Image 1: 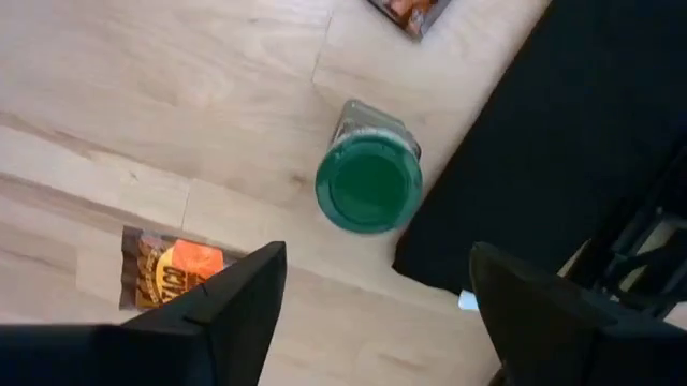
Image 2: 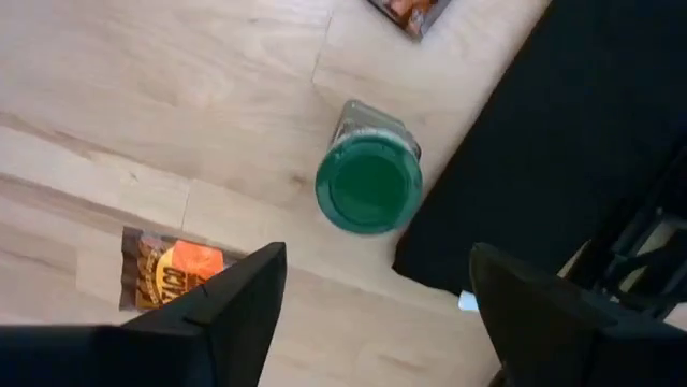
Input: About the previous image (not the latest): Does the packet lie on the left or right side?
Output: Left
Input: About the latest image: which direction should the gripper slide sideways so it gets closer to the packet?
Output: Left
